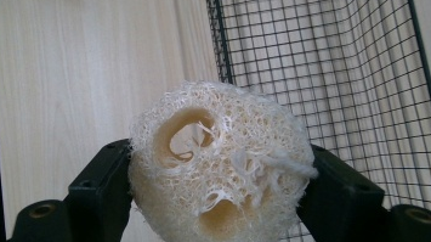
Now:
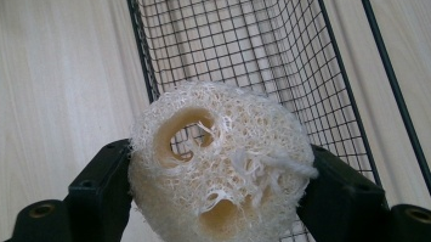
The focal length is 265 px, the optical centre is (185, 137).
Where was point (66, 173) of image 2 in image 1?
hidden
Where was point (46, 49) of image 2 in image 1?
[103, 20]
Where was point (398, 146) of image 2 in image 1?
out of view
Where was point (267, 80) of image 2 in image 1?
[327, 73]
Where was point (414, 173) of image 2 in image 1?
out of view
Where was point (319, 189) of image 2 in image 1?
on the gripper
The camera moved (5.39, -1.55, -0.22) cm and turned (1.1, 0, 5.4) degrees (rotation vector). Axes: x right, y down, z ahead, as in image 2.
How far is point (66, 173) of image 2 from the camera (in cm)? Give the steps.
Match in image 1: hidden, so can't triangulate
Depth by eye ≈ 27.8 cm
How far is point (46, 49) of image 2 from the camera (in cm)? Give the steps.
Match in image 1: (103, 20)
Lens distortion: small
With the camera's turn undone = (103, 20) rotated by (-1.1, 0, -5.4) degrees = (93, 34)
Parallax in x = 93 − 46 = 47 px
Pixels from centre = 93 − 185 = -92 px
Depth = (focal length × move right − pixels from centre × move ahead) / parallax = (265 × 5.39 − (-92) × (-0.22)) / 47 = (1428.35 − 20.24) / 47 = 1408.11 / 47 = 30.0 cm
